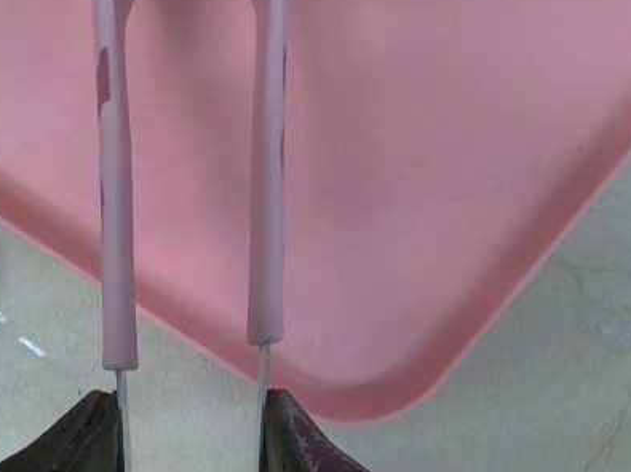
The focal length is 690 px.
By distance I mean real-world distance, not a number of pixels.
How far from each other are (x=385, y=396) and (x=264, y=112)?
12.1cm

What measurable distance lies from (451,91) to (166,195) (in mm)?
88

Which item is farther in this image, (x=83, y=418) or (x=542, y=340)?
(x=542, y=340)

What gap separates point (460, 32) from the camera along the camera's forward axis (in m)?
0.205

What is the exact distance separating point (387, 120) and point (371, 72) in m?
0.014

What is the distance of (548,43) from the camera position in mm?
212

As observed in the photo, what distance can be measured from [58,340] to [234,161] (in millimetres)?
77

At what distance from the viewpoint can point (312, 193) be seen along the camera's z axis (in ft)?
0.679

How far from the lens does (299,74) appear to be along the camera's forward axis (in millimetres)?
199

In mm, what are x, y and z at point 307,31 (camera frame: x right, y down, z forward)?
(-3, -57, 197)

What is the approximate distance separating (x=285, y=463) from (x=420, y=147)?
13.1cm

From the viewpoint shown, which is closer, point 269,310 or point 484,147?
point 269,310

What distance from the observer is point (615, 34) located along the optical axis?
0.215m

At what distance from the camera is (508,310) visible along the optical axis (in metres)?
0.231

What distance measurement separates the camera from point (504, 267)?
0.726ft

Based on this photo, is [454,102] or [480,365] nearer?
[454,102]

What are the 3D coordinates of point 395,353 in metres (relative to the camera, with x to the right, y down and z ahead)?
(0.025, 0.038, 0.224)

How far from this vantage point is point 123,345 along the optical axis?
12.6cm

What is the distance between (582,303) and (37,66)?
7.26 inches

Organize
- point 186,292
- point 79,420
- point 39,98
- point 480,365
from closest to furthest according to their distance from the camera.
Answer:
1. point 79,420
2. point 39,98
3. point 186,292
4. point 480,365

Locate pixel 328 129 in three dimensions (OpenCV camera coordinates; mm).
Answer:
(3, -30, 204)

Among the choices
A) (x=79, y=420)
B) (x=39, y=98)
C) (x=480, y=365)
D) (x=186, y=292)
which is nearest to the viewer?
(x=79, y=420)

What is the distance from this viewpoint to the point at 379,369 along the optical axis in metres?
0.224
